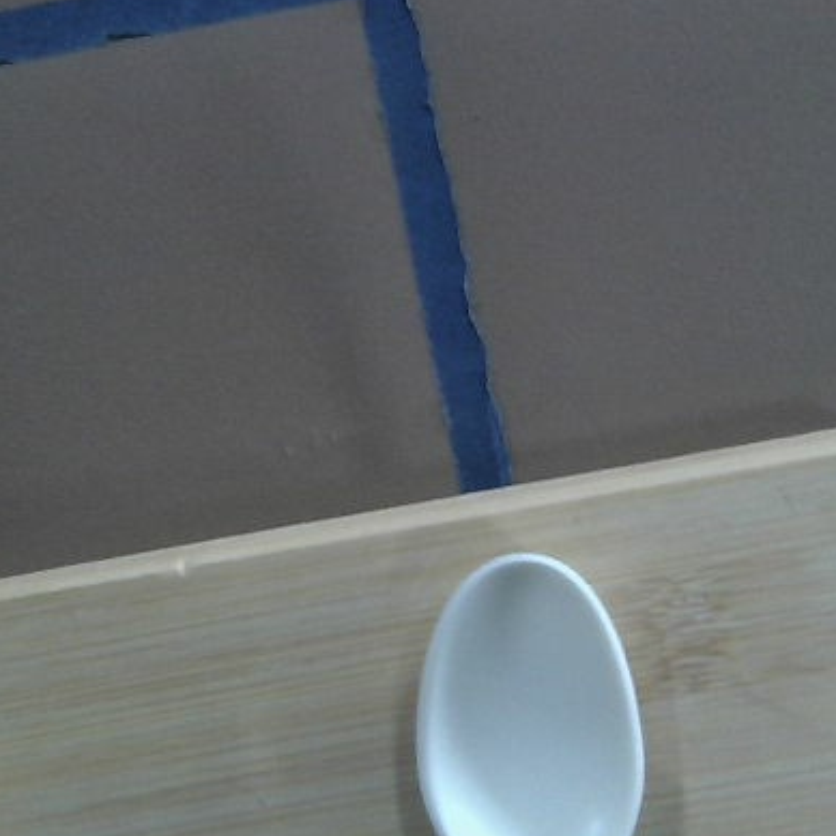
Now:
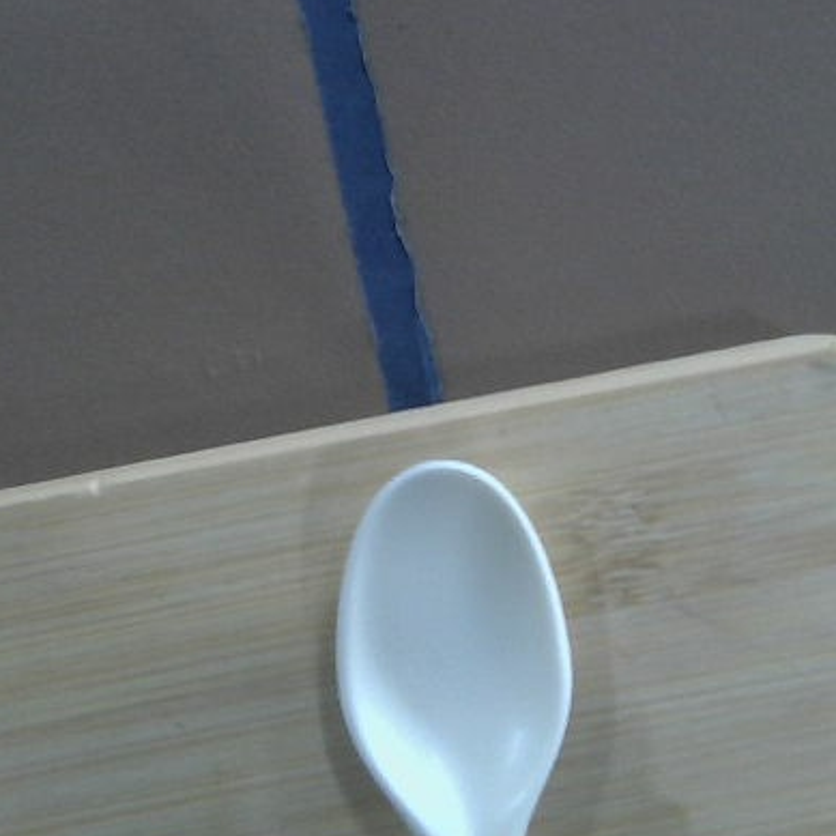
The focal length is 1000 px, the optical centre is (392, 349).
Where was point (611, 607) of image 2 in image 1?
[680, 693]
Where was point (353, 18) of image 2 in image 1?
[430, 110]
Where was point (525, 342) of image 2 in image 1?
[594, 427]
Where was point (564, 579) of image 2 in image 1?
[634, 665]
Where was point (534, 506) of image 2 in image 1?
[606, 593]
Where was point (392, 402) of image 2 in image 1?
[463, 483]
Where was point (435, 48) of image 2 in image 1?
[509, 140]
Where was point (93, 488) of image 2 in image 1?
[180, 568]
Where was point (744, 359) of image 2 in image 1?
[812, 453]
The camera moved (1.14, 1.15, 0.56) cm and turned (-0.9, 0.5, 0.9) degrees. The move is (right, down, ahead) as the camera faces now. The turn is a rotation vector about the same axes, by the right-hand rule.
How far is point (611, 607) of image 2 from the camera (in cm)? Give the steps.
In image 1: (680, 693)
Lens distortion: small
Corrected for the turn = (680, 693) rotated by (0.9, -0.5, -0.9) degrees = (674, 670)
Shift in x = 674 − 611 = 63 px
Pixels from centre = 674 − 392 = 282 px
Depth = (focal length × move right − pixels from centre × move ahead) / shift = (1000 × 1.14 − 282 × 0.56) / 63 = (1140 − 157.92) / 63 = 982.08 / 63 = 15.6 cm
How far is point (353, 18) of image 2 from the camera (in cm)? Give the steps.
In image 1: (430, 110)
Lens distortion: small
Corrected for the turn = (430, 110) rotated by (0.9, -0.5, -0.9) degrees = (417, 93)
Shift in y = 93 − 18 = 75 px
Pixels from centre = 93 − 349 = -256 px
Depth = (focal length × move down − pixels from centre × move ahead) / shift = (1000 × 1.15 − (-256) × 0.56) / 75 = (1150 − (-143.36)) / 75 = 1293.36 / 75 = 17.2 cm
